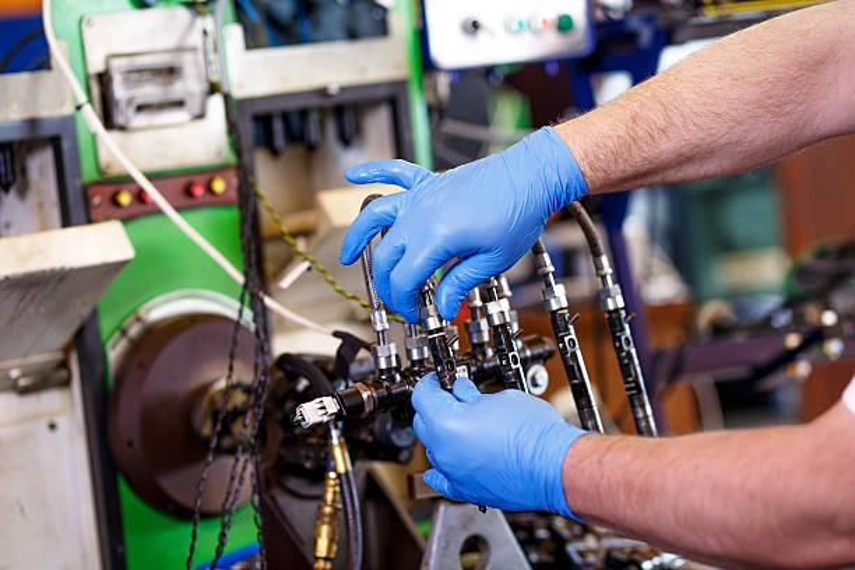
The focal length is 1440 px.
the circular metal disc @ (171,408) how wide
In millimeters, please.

169 millimeters

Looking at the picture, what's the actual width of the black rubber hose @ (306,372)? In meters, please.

0.02 meters

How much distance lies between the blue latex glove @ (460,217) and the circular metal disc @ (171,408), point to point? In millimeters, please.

392 millimeters

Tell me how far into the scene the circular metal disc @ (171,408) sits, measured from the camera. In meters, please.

1.26 meters

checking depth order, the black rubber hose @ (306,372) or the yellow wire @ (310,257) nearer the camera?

the black rubber hose

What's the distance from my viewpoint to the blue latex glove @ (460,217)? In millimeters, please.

1002 millimeters

